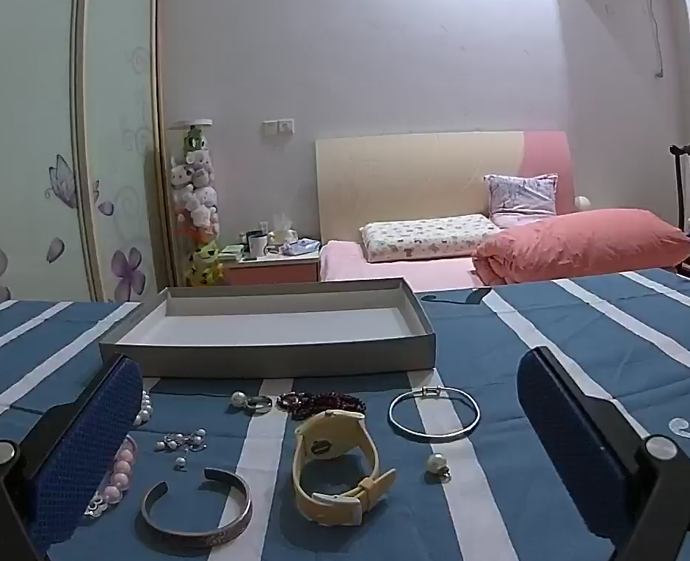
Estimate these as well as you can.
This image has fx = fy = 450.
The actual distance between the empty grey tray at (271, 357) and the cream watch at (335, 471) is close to 0.15 m.
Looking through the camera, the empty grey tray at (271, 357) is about 0.40 m away.
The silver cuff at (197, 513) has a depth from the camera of 0.24 m.
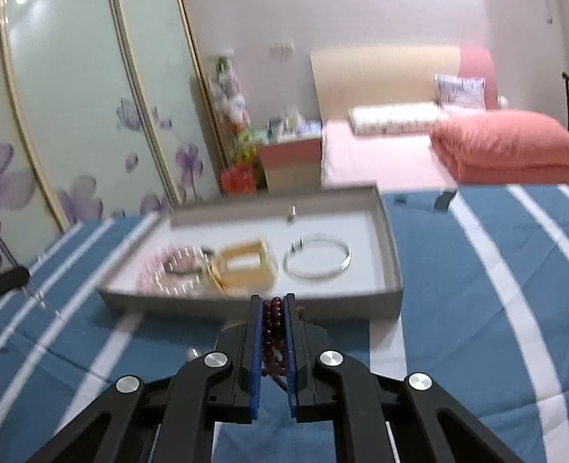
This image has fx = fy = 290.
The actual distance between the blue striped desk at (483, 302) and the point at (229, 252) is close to 0.27 m.
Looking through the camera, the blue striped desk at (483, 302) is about 0.21 m away.
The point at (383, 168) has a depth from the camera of 1.25 m.
